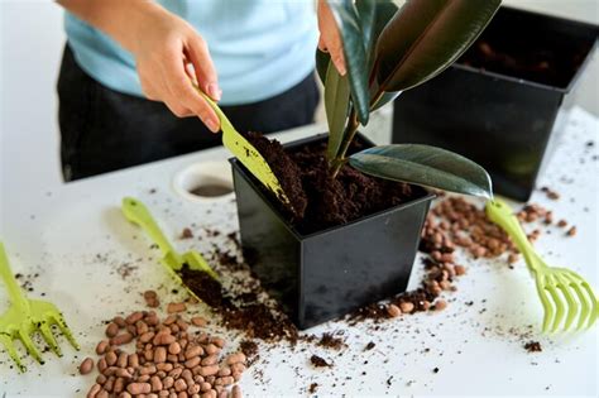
Operator: depth check: the black trousers vs the pot rim at 327,230, which is farther
[A] the pot rim
[B] the black trousers
Robot: B
Operator: From end to end, how long is the pot rim at 327,230?
[A] 20 centimeters
[B] 8 centimeters
[C] 13 centimeters
Robot: A
Operator: Using depth, how far is the pot rim at 327,230 from the small green shovel at 248,154?
[A] 18 centimeters
[B] 10 centimeters
Robot: B
Operator: To pick up the black square flower pot at 326,253, how wide is it across?
[A] 9 centimeters
[B] 32 centimeters
[C] 17 centimeters
[D] 4 centimeters
Robot: C
Operator: Tell me how far into the scene the black square flower pot at 326,253 sits, measured from the camera.
[A] 59 centimeters
[B] 90 centimeters
Robot: B
